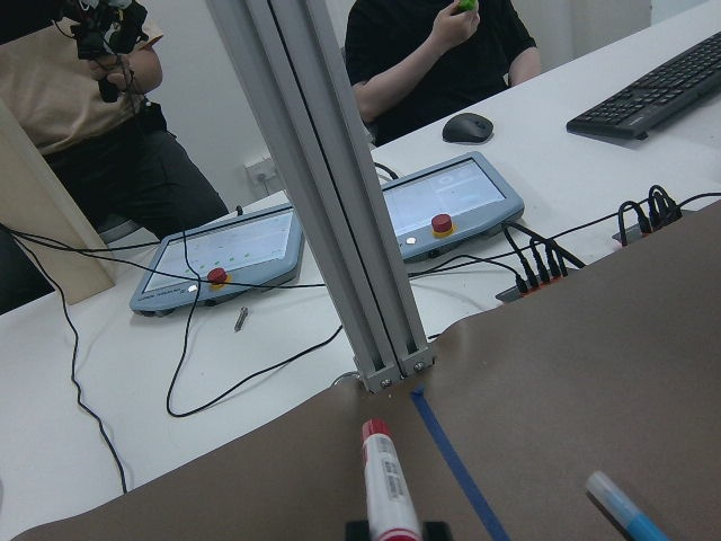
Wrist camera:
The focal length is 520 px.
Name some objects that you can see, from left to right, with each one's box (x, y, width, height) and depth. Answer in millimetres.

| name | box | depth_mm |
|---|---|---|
| tablet with red button | [130, 204, 173, 112] | 893 |
| aluminum extrusion post | [207, 0, 226, 392] | 306 |
| tablet with red button | [383, 152, 141, 108] | 820 |
| black computer mouse | [442, 113, 51, 30] | 1038 |
| power strip | [496, 268, 82, 35] | 630 |
| black keyboard | [567, 32, 154, 107] | 911 |
| blue and white marker | [586, 471, 83, 70] | 334 |
| power strip | [612, 210, 84, 35] | 656 |

